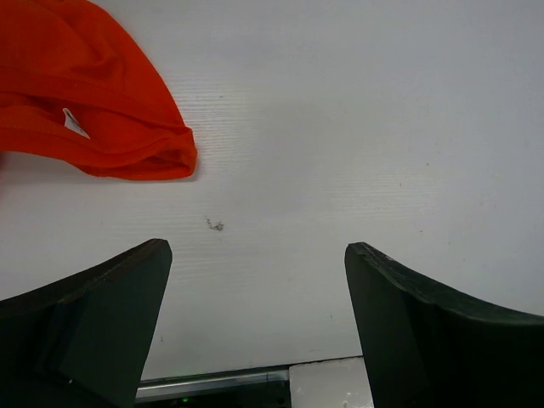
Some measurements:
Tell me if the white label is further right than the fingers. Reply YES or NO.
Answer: NO
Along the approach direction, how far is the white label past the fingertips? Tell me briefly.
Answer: About 14.5 cm along the axis.
